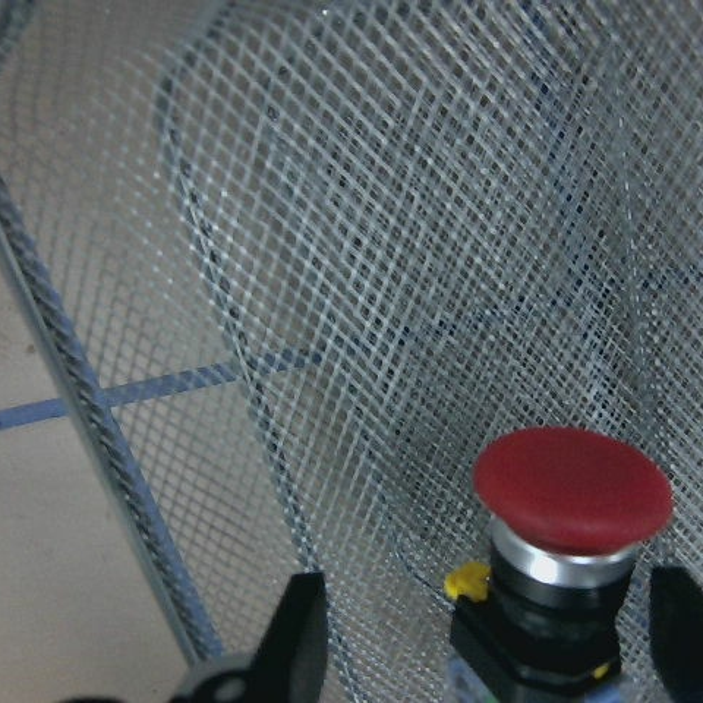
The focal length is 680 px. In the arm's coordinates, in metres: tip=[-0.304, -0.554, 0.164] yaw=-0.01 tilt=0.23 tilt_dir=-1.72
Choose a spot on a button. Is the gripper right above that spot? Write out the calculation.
Button: pixel (573, 497)
Spot straight below the gripper: (479, 502)
Offset right in the image ≈ 0.026 m
Offset up in the image ≈ 0.005 m
Image right, in the arm's axes = (cos(yaw), sin(yaw)) = (cos(-0.01), sin(-0.01)) = (1.000, -0.010)
Image up, in the arm's axes = (-sin(yaw), cos(yaw)) = (0.010, 1.000)
Move = offset right × image right + offset up × image up = 0.026 × (1.000, -0.010) + 0.005 × (0.010, 1.000) = (0.026, 0.005) m
Goal = tip + move = (-0.304, -0.554) + (0.026, 0.005) = (-0.278, -0.549) m
Length of the move = √(0.026² + 0.005²) = 0.026 m
Lined up (within 0.02 m)? 0.026 ≥ 0.02, so no
